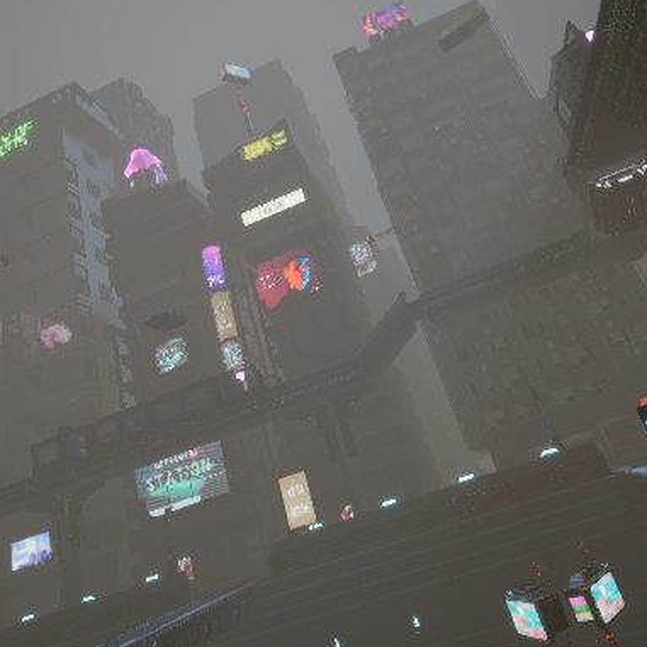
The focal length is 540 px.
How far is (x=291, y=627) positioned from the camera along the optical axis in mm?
39759

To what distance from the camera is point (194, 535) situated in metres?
56.0

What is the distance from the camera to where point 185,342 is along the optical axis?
57698 millimetres

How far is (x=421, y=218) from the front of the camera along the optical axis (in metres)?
53.6

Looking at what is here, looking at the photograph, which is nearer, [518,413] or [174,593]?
[174,593]

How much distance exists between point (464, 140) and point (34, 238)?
5962cm

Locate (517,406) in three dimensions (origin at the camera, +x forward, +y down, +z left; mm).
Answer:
(49063, 6898, -16976)

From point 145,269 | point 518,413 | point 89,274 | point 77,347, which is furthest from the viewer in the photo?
point 89,274

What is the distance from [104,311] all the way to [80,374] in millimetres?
10411

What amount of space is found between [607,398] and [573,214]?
17016 millimetres

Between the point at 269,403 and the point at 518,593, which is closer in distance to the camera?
the point at 518,593

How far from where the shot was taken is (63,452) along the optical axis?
150 feet

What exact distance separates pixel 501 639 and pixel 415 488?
14668mm

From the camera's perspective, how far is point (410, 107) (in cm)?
5842

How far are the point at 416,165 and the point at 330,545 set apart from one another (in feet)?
123

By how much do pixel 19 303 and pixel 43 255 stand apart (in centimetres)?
712

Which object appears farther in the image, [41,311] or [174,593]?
[41,311]

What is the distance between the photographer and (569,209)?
50989 mm

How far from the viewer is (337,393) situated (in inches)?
1806

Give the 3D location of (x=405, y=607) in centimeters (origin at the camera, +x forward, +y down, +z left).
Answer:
(3813, 1796, -529)

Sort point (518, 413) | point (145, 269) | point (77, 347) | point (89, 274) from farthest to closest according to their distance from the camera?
point (89, 274) > point (77, 347) > point (145, 269) > point (518, 413)

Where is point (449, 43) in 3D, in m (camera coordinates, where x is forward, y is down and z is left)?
(41.73, -23.06, -10.32)

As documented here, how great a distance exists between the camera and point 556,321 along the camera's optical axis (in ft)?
162
